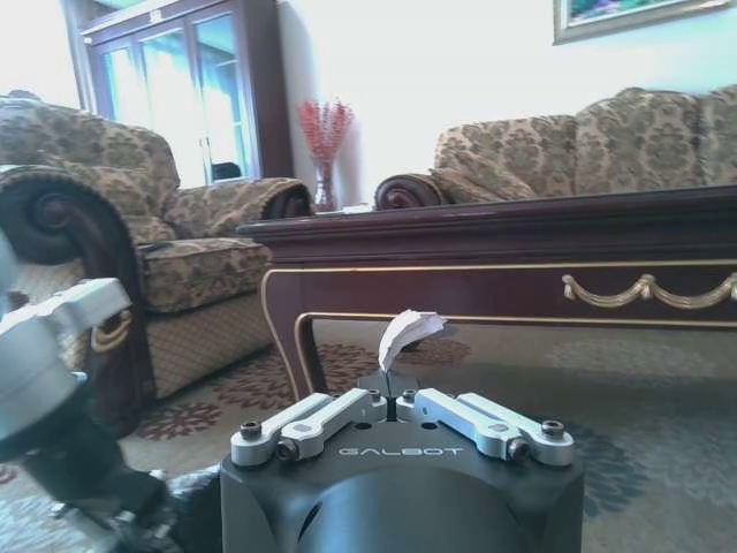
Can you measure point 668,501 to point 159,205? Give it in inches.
Estimated: 71.6 inches.
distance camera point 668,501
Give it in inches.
It's about 28.7 inches away.
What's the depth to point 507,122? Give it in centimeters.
238.2 centimeters, roughly.
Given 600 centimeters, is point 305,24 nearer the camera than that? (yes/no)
yes
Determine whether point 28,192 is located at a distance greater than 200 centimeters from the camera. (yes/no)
no
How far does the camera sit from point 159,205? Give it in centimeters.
It's about 179.8 centimeters away.
